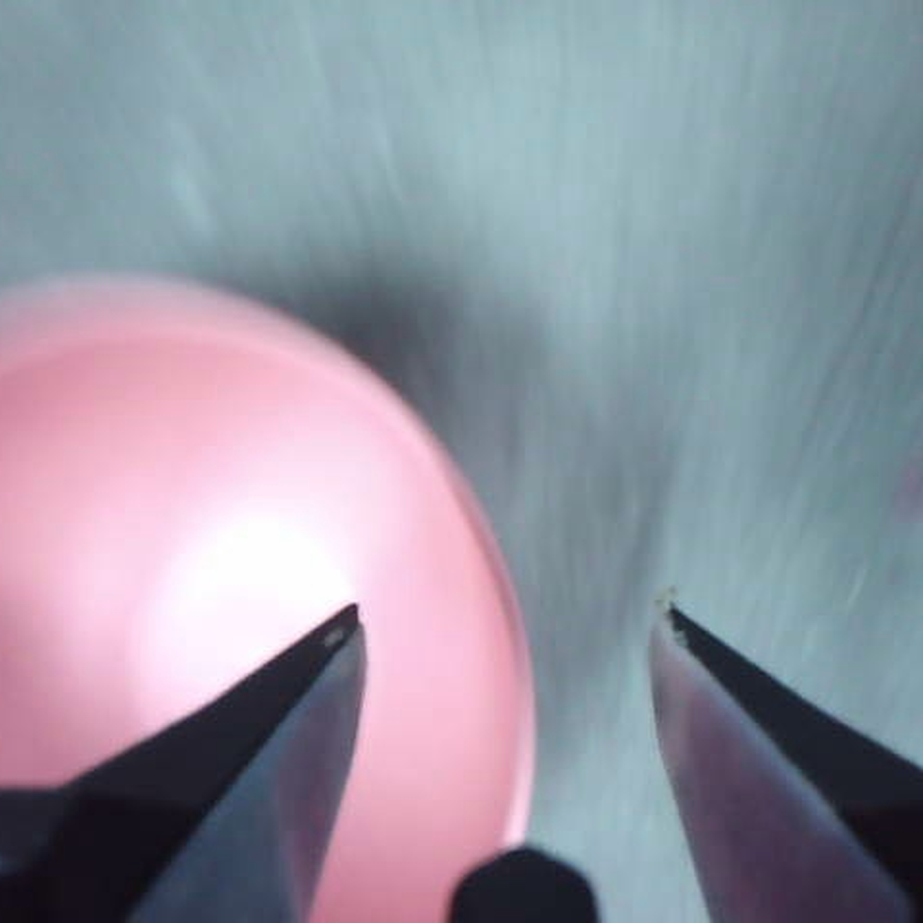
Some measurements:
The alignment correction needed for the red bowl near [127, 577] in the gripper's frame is 9.5 cm left and 3.4 cm down.
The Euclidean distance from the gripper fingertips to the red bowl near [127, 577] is 12.7 cm.
